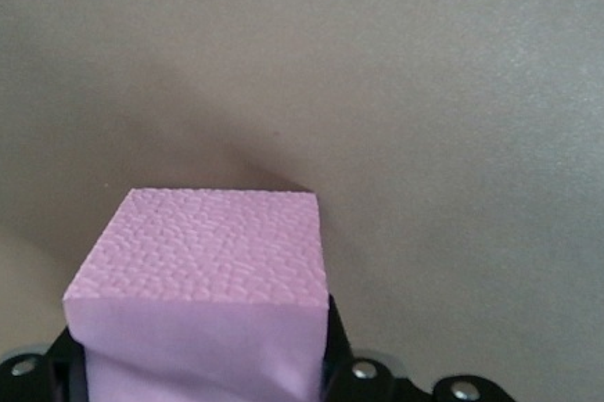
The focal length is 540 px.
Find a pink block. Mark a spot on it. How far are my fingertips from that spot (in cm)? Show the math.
Where the fingertips would meet: at (211, 335), depth ≈ 16.4 cm
Pink block: at (196, 300), depth ≈ 11.9 cm
Ahead = object depth - fingertip depth = 11.9 - 16.4 = -4.5 cm
Right of the fingertips ≈ -0.1 cm
Down from the fingertips ≈ -2.5 cm
Total distance = sqrt(ahead^2 + right^2 + down^2) = sqrt((-4.5)^2 + (-0.1)^2 + (-2.5)^2) = 5.1 cm
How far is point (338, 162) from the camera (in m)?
0.168
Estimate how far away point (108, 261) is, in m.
0.133
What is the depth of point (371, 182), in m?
0.169
